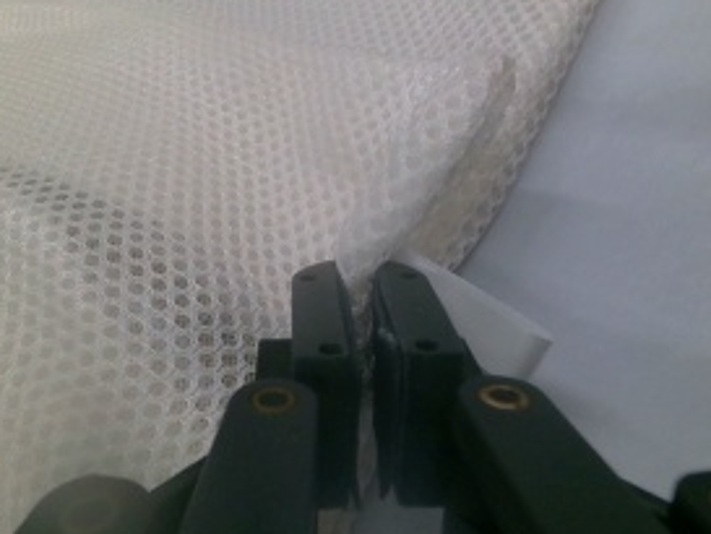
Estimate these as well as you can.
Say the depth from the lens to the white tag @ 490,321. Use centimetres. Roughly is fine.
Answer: 10
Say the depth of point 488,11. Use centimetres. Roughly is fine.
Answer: 18
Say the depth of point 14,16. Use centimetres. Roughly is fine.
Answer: 25
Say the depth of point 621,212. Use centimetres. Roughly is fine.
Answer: 14
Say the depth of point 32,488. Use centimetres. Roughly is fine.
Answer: 11
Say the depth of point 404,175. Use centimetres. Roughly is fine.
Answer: 13
